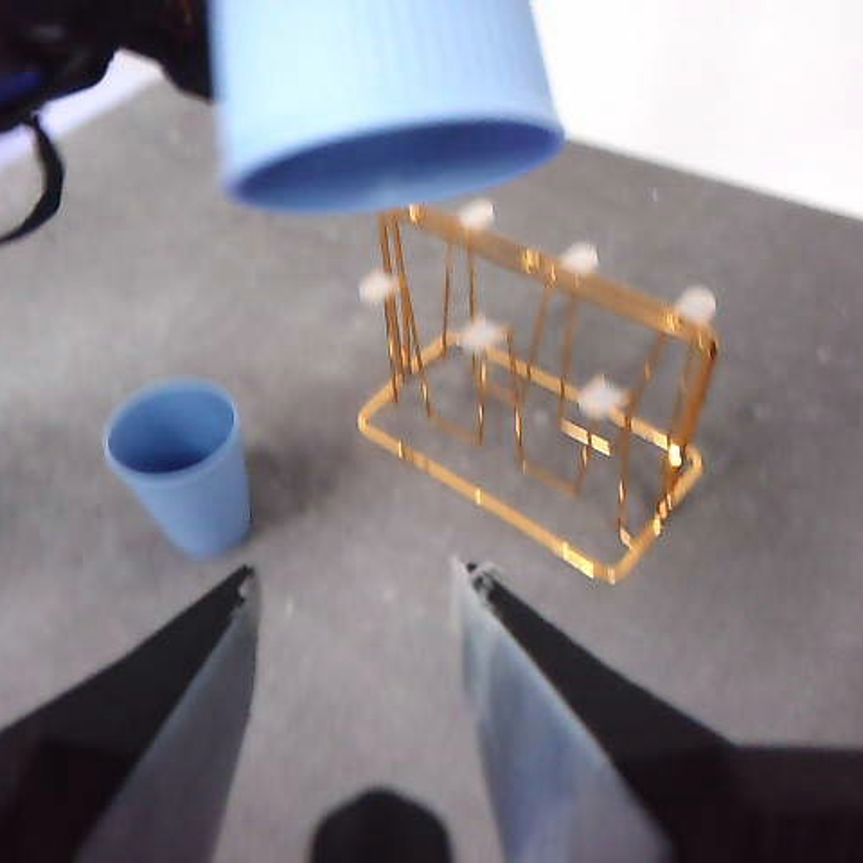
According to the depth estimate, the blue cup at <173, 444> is 55 cm from the camera.
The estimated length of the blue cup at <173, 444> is 12 cm.
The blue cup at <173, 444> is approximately 7 cm in width.
